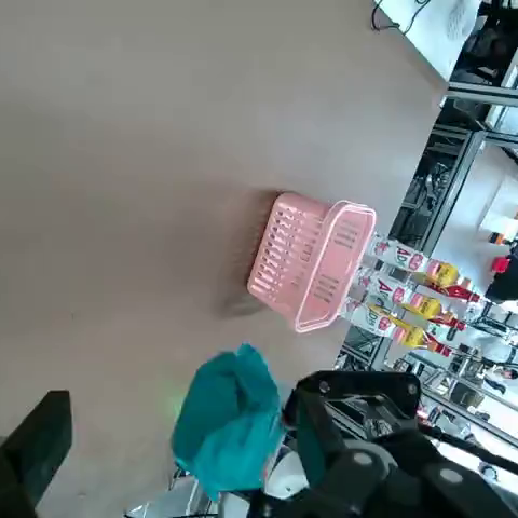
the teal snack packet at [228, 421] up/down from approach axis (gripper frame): Down: 30 millimeters.
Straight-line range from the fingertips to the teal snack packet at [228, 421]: 53 millimeters.
